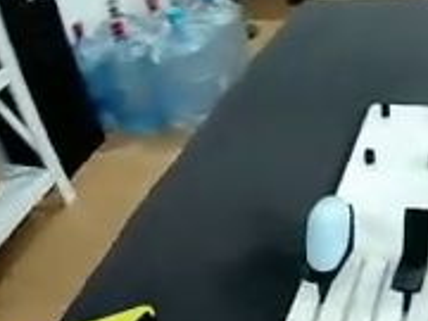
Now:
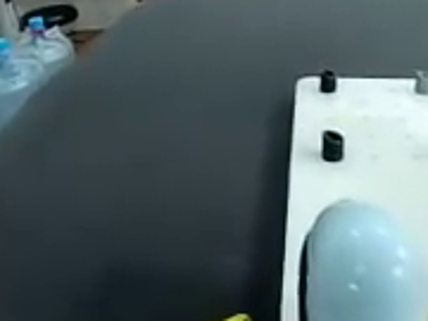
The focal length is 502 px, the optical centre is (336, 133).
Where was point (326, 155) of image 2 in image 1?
[366, 164]
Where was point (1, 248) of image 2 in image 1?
[202, 200]
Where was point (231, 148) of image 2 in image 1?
[323, 151]
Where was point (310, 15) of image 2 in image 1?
[401, 39]
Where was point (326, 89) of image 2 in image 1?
[384, 114]
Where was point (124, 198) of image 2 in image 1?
[265, 177]
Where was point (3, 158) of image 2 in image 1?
[200, 149]
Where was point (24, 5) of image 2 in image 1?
out of view
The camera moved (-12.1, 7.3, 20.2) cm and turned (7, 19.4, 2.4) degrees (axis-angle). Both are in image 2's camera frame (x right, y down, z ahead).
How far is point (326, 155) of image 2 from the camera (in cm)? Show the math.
Match in image 1: (366, 164)
Lens distortion: small
Corrected for the turn = (366, 164) rotated by (-7, -19.4, -2.4) degrees = (194, 232)
Shift in x = 194 - 326 = -132 px
Pixels from centre = 194 - 336 = -142 px
Depth = (focal length * move right - pixels from centre * move ahead) / shift = (502 * (-12.1) - (-142) * 20.2) / (-132) = (-6074.2 - (-2868.4)) / (-132) = -3205.8 / (-132) = 24.3 cm
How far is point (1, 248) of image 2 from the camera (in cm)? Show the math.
Match in image 1: (202, 200)
Lens distortion: too large to triangulate
Estimated depth: about 17.5 cm
